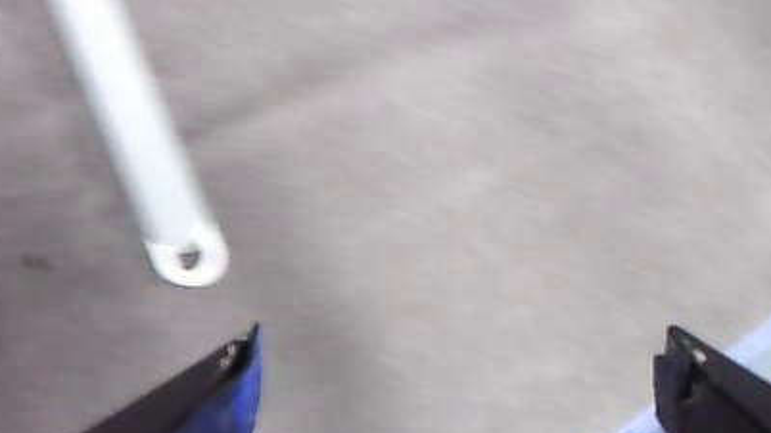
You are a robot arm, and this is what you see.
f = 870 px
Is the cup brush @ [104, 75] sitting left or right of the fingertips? left
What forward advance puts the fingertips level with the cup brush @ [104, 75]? 176 mm
